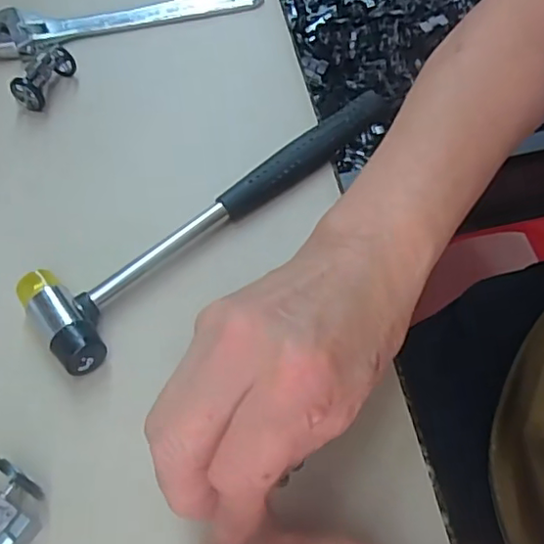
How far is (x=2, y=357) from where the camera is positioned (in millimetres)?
320

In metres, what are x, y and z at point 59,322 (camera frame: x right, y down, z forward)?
(-0.109, 0.025, 0.295)

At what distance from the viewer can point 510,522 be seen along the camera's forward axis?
1.095 ft

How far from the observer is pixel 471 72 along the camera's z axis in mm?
304

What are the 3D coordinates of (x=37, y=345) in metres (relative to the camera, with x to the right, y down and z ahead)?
(-0.128, 0.040, 0.316)

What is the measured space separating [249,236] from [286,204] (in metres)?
0.030

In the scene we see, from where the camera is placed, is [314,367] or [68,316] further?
[68,316]

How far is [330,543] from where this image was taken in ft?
0.691

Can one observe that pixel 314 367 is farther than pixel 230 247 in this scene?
No

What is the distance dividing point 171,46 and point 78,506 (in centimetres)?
35.3

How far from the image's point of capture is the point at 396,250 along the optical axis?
0.246m

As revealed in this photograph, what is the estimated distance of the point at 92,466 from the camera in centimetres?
27.9

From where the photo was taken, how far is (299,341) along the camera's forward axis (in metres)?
0.194

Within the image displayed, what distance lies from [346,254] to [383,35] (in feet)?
1.460

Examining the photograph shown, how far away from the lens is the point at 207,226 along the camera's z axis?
0.336 m

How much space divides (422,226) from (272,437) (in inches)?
4.58

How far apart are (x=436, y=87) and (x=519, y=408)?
17.7 centimetres

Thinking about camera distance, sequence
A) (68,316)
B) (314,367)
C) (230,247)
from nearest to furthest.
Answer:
(314,367) < (68,316) < (230,247)

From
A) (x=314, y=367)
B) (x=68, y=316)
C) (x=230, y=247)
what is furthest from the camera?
(x=230, y=247)

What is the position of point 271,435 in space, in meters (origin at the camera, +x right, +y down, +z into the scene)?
(-0.001, 0.052, 0.191)

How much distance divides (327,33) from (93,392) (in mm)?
468

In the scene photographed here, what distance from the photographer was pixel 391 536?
25.5 centimetres
